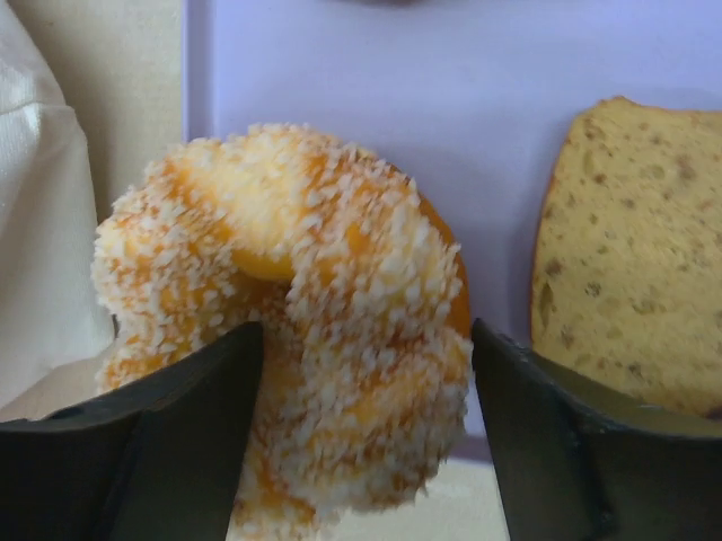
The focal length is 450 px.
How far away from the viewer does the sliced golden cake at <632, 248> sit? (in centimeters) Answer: 14.4
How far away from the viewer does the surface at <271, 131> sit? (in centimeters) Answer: 10.8
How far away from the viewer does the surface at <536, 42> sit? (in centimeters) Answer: 15.7
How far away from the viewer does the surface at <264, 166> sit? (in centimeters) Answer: 10.3
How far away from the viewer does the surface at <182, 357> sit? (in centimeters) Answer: 11.8
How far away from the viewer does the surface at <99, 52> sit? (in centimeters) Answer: 19.1
